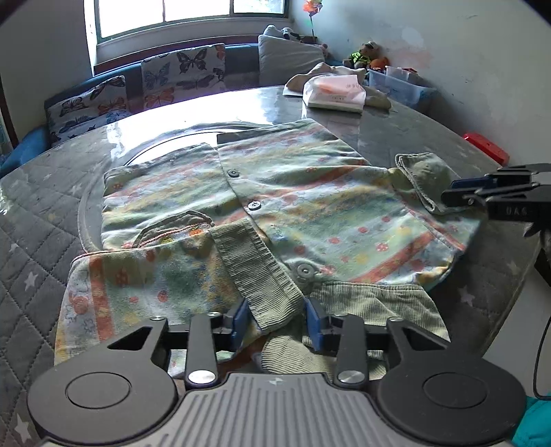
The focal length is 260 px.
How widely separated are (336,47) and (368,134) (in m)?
2.25

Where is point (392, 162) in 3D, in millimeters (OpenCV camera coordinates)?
(170, -117, 339)

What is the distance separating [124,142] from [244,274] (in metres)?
0.38

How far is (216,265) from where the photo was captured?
0.611ft

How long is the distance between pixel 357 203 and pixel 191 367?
232mm

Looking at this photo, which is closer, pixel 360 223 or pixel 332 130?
pixel 360 223

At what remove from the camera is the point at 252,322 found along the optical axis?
0.16 meters

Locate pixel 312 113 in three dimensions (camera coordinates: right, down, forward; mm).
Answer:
(71, -255, 461)

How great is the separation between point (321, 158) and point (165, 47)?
2.19 m

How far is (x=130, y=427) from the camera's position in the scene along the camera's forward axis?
0.04 m

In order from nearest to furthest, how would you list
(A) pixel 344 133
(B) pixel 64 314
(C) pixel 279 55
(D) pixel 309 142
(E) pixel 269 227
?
(B) pixel 64 314, (E) pixel 269 227, (D) pixel 309 142, (A) pixel 344 133, (C) pixel 279 55

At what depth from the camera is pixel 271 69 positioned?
1.67m

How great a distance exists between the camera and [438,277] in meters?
0.19

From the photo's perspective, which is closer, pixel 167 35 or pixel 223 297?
pixel 223 297

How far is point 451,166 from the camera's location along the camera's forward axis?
35.5 centimetres

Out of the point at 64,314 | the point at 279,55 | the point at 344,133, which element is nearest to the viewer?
the point at 64,314

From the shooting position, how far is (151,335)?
0.256ft

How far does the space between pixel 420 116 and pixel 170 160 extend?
2.019 ft

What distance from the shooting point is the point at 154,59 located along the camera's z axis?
127.5 centimetres

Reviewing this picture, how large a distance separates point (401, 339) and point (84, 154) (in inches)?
21.21

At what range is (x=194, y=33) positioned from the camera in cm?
177.9

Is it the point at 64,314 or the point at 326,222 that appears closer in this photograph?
the point at 64,314

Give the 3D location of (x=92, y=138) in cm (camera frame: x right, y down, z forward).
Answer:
(-40.2, -22.5, 41.6)
